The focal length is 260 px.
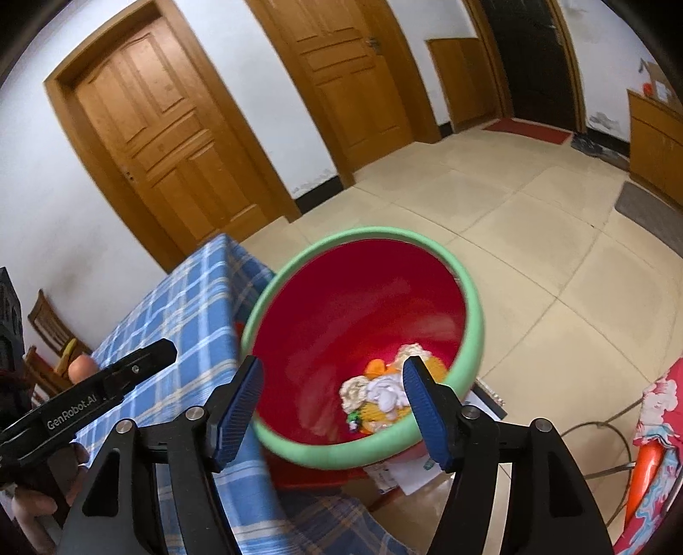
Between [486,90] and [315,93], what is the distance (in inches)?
67.76

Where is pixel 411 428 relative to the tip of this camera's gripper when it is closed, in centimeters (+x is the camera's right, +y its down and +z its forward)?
(4.3, 4.4, 0.8)

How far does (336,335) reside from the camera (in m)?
0.385

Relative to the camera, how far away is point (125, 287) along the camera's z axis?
4.599 ft

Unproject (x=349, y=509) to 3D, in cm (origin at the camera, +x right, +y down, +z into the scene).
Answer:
(1.6, 26.8, 24.3)

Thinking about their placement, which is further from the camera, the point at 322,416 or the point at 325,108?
the point at 325,108

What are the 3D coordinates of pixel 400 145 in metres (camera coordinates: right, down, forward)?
(0.537, -1.229, 1.925)

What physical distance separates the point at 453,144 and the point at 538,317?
1637 mm

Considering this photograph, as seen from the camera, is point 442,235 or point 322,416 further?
point 442,235

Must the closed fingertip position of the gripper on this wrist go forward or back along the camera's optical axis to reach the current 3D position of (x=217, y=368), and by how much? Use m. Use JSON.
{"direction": "forward", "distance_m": 0.095}

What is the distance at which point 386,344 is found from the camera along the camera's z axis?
0.429m

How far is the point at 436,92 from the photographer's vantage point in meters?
1.552

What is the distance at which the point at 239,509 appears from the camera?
125 mm

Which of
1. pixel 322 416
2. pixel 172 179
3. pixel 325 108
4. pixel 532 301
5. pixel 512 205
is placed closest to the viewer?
pixel 322 416

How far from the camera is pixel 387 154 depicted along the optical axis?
1940 mm

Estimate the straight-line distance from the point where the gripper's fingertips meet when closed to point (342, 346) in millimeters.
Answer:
279

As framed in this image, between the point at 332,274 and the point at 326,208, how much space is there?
1421 millimetres

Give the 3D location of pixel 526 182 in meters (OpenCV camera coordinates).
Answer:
(1.026, -0.589, 1.056)

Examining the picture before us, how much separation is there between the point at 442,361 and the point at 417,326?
70mm

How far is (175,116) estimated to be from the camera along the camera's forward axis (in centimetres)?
117.5

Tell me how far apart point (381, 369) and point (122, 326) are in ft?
1.796

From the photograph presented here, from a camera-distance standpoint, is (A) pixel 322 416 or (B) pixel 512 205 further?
(B) pixel 512 205

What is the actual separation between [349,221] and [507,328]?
1019 mm

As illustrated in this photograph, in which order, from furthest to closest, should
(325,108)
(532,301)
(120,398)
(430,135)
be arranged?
(430,135)
(325,108)
(532,301)
(120,398)

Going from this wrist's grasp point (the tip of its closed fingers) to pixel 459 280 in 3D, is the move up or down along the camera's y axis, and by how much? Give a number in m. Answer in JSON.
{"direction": "up", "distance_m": 0.046}

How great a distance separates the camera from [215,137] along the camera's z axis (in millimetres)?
1378

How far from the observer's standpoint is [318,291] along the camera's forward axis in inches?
13.25
